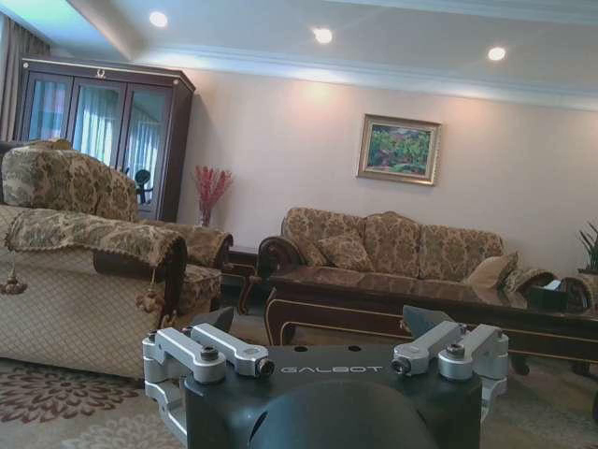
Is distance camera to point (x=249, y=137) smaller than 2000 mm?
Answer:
No
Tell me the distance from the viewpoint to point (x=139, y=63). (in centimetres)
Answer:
Around 363.3 cm
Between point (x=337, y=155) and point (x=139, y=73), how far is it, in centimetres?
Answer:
Around 191.7 cm
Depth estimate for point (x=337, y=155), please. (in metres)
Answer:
Around 3.552 m
